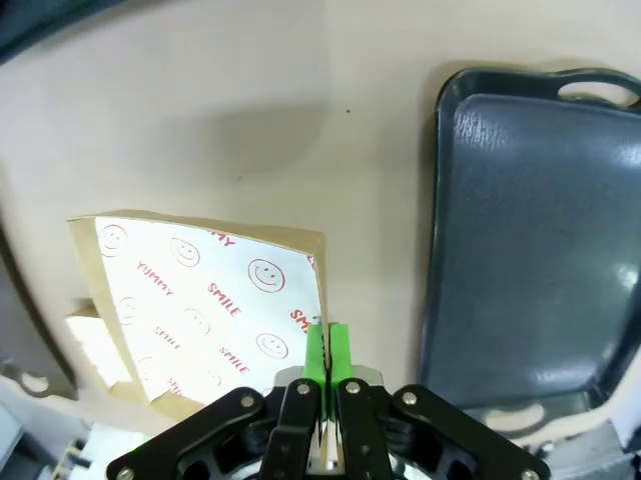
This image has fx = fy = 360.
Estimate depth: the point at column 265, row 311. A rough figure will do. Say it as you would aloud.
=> Fifteen centimetres.
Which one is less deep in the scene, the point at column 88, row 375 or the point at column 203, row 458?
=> The point at column 203, row 458.
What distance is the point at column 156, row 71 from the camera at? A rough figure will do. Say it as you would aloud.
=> Twenty-four centimetres.
